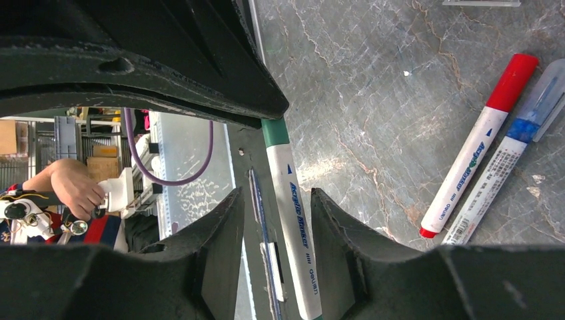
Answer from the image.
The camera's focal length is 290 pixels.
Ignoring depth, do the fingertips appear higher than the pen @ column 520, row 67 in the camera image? no
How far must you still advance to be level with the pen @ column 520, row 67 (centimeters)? 5.6
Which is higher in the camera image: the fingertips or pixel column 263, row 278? the fingertips
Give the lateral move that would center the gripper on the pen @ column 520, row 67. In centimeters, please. right 13.2
